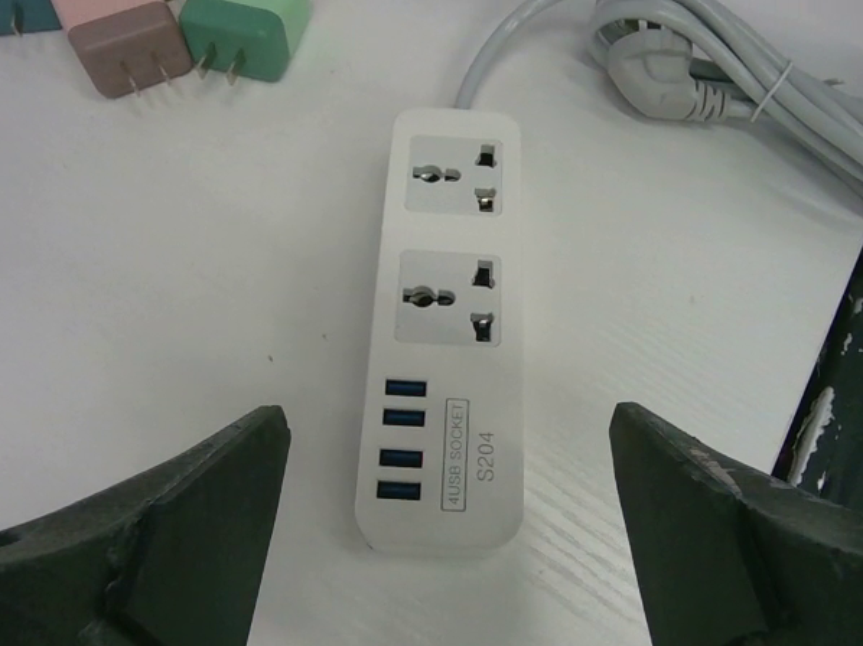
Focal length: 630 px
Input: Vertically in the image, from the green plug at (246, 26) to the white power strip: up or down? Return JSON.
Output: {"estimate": "down"}
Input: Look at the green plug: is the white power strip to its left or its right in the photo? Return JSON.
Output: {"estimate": "right"}
